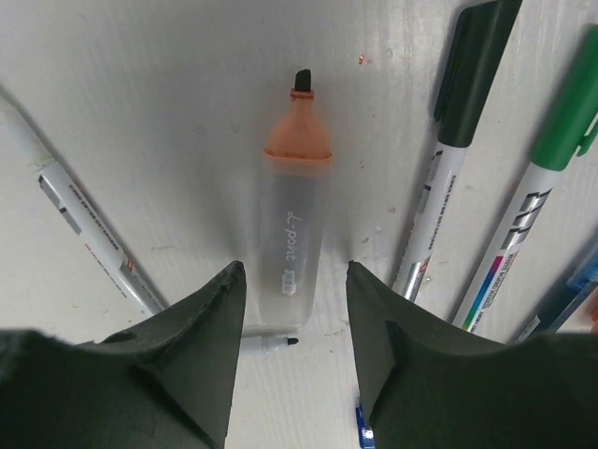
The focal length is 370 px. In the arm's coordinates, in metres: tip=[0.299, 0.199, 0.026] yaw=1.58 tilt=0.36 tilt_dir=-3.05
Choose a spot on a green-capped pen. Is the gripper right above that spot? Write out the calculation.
Green-capped pen: pixel (542, 173)
Where the gripper would land: (296, 270)
Offset right in the picture ~ 0.083 m
Offset up in the picture ~ 0.045 m
Picture right, in the arm's axes = (cos(yaw), sin(yaw)) = (cos(1.58), sin(1.58)) = (-0.009, 1.000)
Picture up, in the arm's axes = (-sin(yaw), cos(yaw)) = (-1.000, -0.009)
Move = offset right * picture right + offset up * picture up = 0.083 * (-0.009, 1.000) + 0.045 * (-1.000, -0.009) = (-0.046, 0.083) m
Target = tip + move = (0.299, 0.199) + (-0.046, 0.083) = (0.253, 0.282) m
Length of the move = sqrt((-0.046)**2 + 0.083**2) = 0.095 m
Lined up (within 0.02 m)? 0.095 >= 0.02, so no
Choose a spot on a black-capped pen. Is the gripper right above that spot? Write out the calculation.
Black-capped pen: pixel (456, 126)
Where the gripper would land: (296, 270)
Offset right in the picture ~ 0.051 m
Offset up in the picture ~ 0.061 m
Picture right, in the arm's axes = (cos(yaw), sin(yaw)) = (cos(1.58), sin(1.58)) = (-0.009, 1.000)
Picture up, in the arm's axes = (-sin(yaw), cos(yaw)) = (-1.000, -0.009)
Move = offset right * picture right + offset up * picture up = 0.051 * (-0.009, 1.000) + 0.061 * (-1.000, -0.009) = (-0.061, 0.050) m
Target = tip + move = (0.299, 0.199) + (-0.061, 0.050) = (0.238, 0.249) m
Length of the move = sqrt((-0.061)**2 + 0.050**2) = 0.079 m
Lined up (within 0.02 m)? 0.079 >= 0.02, so no
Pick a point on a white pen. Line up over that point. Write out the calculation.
White pen: pixel (85, 234)
Where the gripper would land: (296, 270)
Offset right in the picture ~ -0.082 m
Offset up in the picture ~ 0.018 m
Picture right, in the arm's axes = (cos(yaw), sin(yaw)) = (cos(1.58), sin(1.58)) = (-0.009, 1.000)
Picture up, in the arm's axes = (-sin(yaw), cos(yaw)) = (-1.000, -0.009)
Move = offset right * picture right + offset up * picture up = -0.082 * (-0.009, 1.000) + 0.018 * (-1.000, -0.009) = (-0.017, -0.082) m
Target = tip + move = (0.299, 0.199) + (-0.017, -0.082) = (0.282, 0.117) m
Length of the move = sqrt((-0.017)**2 + (-0.082)**2) = 0.084 m
Already lined up (within 0.02 m)? 0.084 >= 0.02, so no
